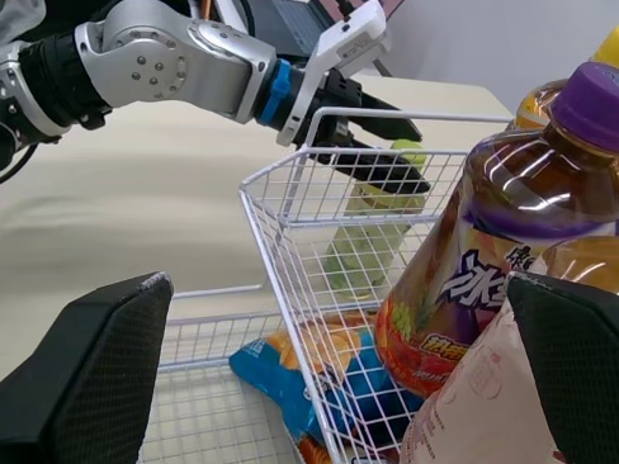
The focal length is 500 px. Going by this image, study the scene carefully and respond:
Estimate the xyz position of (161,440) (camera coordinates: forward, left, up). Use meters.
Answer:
(0.330, 0.099, -0.141)

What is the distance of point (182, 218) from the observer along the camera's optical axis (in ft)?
1.519

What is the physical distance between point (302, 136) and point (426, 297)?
18.6 cm

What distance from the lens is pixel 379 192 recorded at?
1.146ft

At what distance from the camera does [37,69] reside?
0.323 meters

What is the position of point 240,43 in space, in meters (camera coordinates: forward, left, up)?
(0.345, 0.048, 0.130)

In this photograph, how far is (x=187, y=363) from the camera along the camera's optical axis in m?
0.371

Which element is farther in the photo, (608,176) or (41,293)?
(41,293)

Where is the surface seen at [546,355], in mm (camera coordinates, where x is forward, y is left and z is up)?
(90, -43, -23)

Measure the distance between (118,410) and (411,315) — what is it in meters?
0.167

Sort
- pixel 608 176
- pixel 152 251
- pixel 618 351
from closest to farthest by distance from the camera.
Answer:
pixel 618 351
pixel 608 176
pixel 152 251

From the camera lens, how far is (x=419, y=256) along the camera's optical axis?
8.89 inches

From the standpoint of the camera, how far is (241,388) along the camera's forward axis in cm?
36.5

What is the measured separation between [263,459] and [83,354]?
0.988 ft

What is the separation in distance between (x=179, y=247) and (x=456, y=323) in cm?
29.1

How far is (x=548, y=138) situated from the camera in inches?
6.82

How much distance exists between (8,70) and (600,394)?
1.196 ft

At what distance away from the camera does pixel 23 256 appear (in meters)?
0.388

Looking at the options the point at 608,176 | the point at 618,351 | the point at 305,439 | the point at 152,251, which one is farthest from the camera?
the point at 152,251

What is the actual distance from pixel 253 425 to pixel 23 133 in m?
0.259

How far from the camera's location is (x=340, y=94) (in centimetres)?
34.9
